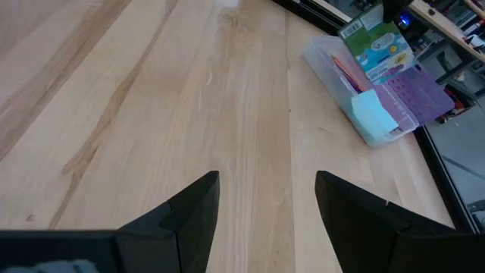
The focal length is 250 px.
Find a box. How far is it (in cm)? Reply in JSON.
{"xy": [376, 42], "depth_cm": 38.4}
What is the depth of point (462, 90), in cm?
289.7
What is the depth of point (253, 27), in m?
0.411
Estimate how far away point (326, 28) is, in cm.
54.9
